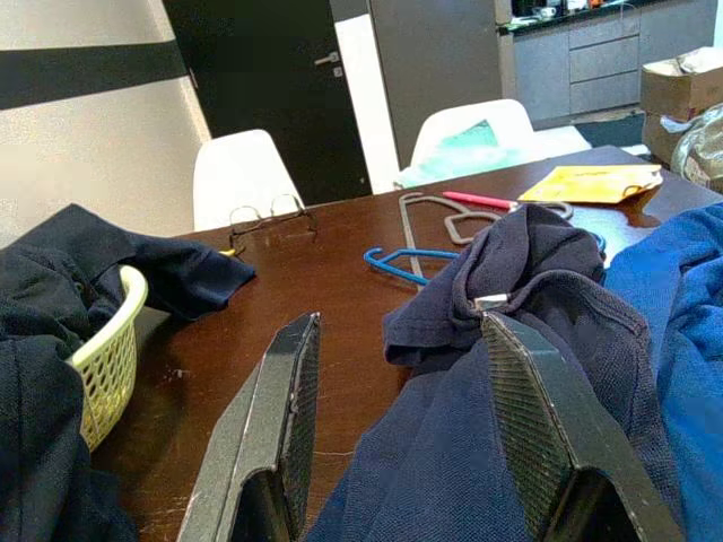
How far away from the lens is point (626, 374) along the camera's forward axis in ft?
0.738

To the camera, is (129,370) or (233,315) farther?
(233,315)

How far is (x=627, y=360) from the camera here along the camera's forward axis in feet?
0.750

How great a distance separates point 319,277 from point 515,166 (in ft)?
1.319

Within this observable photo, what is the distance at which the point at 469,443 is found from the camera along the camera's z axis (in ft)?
0.748

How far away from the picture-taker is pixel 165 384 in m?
0.422

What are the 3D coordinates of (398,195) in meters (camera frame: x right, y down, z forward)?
(0.063, -0.118, 0.756)

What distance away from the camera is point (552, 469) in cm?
7.4

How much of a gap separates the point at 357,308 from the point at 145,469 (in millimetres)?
225

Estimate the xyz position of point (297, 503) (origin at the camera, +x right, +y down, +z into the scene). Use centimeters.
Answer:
(-1.0, 3.9, 7.8)

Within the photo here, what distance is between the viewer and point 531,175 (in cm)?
69.8

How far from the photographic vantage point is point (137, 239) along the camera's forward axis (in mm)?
481

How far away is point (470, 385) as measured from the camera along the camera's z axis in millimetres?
260

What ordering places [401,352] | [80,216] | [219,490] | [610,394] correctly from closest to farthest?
[219,490] → [610,394] → [401,352] → [80,216]

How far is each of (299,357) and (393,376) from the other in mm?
275

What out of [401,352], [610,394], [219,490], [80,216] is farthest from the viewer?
[80,216]

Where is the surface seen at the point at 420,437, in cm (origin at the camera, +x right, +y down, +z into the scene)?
(3.3, 8.9, 24.5)

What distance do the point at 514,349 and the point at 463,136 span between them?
1.076 metres

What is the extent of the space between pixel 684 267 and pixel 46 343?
38.0 centimetres

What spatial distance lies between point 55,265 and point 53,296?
41 mm

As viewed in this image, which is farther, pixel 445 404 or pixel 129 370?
pixel 129 370

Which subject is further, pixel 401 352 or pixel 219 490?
pixel 401 352

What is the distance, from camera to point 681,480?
0.198 metres
